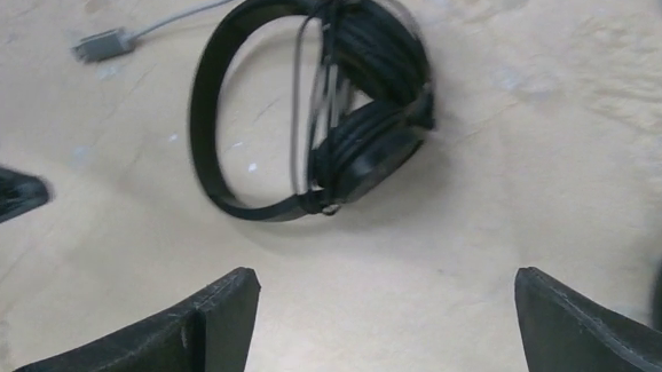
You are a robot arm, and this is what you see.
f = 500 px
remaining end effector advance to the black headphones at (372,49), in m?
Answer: 0.169 m
